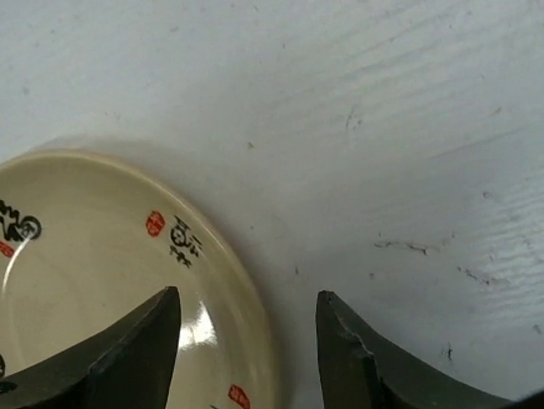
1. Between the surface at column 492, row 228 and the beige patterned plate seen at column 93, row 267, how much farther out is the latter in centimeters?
4.8
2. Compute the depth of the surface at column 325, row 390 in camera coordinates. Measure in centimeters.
12.8
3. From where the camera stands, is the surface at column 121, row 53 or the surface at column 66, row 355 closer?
surface at column 66, row 355
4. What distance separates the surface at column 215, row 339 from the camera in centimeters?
16.6
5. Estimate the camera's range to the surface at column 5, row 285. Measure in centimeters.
20.0
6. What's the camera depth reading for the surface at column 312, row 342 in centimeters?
16.1
